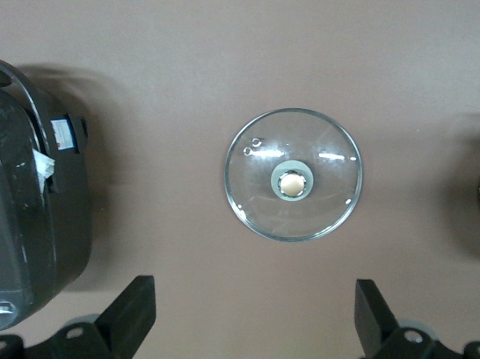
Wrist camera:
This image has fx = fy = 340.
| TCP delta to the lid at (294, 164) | Right 40 millimetres; up 33 millimetres; forward 417 millimetres |
